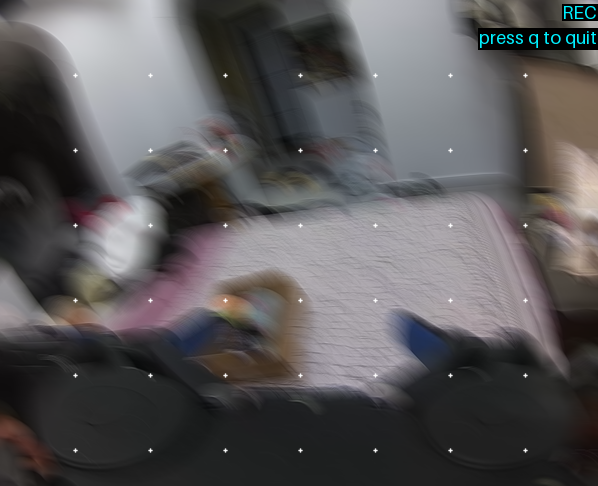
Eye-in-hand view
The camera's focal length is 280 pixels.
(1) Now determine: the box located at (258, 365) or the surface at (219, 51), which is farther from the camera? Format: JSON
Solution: {"result": "surface at (219, 51)"}
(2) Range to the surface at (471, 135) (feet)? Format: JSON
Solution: {"result_ft": 4.6}
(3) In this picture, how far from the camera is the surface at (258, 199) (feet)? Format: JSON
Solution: {"result_ft": 8.0}
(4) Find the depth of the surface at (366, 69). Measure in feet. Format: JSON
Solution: {"result_ft": 4.5}
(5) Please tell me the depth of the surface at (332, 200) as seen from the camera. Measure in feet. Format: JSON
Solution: {"result_ft": 6.6}
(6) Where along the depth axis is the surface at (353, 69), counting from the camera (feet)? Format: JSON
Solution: {"result_ft": 8.3}
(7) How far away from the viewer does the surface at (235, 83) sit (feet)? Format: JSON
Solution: {"result_ft": 10.2}
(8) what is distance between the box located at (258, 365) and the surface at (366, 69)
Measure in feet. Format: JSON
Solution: {"result_ft": 5.2}
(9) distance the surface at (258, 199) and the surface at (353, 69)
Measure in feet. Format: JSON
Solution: {"result_ft": 5.8}
